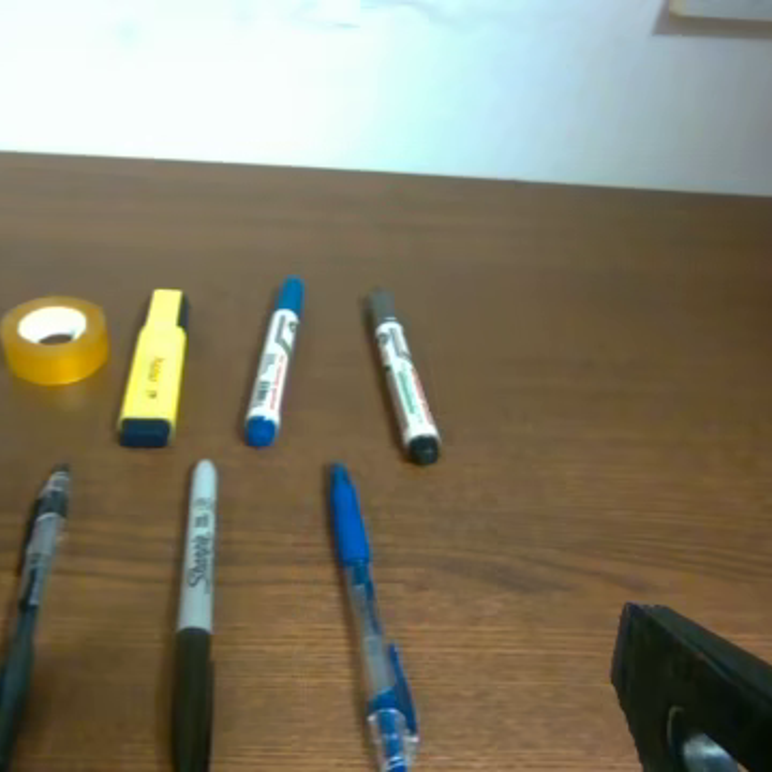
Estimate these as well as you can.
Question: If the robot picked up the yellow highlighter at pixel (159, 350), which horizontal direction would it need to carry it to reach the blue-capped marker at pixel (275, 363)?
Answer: Right

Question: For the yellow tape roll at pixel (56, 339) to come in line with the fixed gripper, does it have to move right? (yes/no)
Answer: Yes

